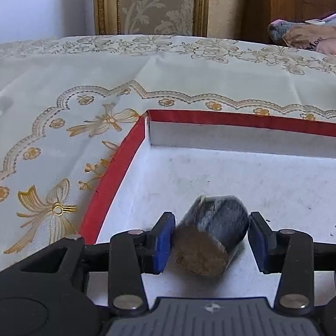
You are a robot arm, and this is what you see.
What's the range from the camera to the shallow red-rimmed tray near 290,122? Reply in plain English. 218 mm.
Which one is more in the foreground, point 206,232 or point 296,83? Reply in plain English. Point 206,232.
Can you tell me which is farther away, point 310,188 or point 55,159? Reply in plain English. Point 55,159 is the more distant one.
Is distance camera to point 295,208 smaller than 300 mm? Reply YES or NO. YES
Looking at this photo, what's the depth of point 207,118? Reply in plain English. The camera is 225 mm from point 207,118.
